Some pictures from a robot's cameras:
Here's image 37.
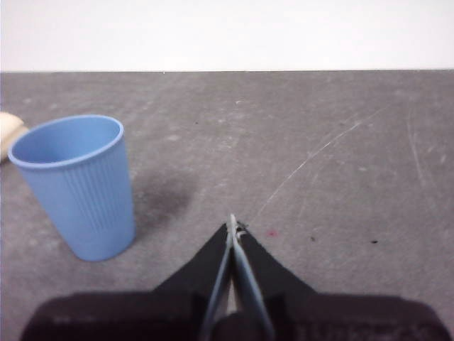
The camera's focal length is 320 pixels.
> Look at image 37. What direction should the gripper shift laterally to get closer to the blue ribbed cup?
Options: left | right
left
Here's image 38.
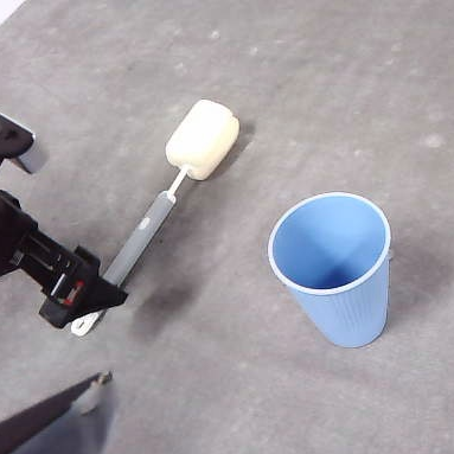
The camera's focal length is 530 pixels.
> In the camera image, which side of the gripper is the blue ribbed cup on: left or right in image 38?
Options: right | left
right
